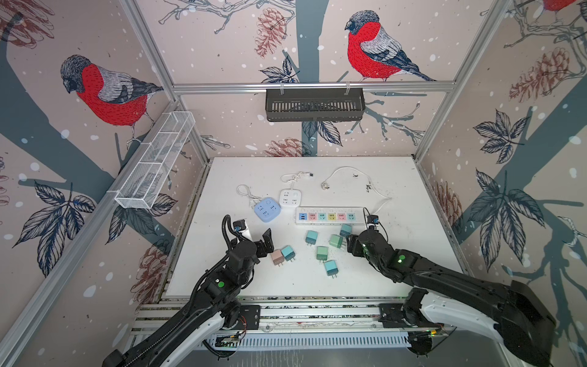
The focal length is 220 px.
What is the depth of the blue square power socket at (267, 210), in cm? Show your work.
Opposite edges: (259, 218), (275, 201)
Real size: about 10.4 cm
Size in pixels = sqrt((275 - 259)^2 + (218 - 201)^2) = 23 px
Depth = focal length * real size / size in pixels = 220 * 10.4 / 23 = 99.5 cm
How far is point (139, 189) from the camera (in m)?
0.714
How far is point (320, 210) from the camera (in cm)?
98.7
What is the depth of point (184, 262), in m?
0.876
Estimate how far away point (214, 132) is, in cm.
115.9
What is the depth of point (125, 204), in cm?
66.5
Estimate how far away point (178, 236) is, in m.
1.002
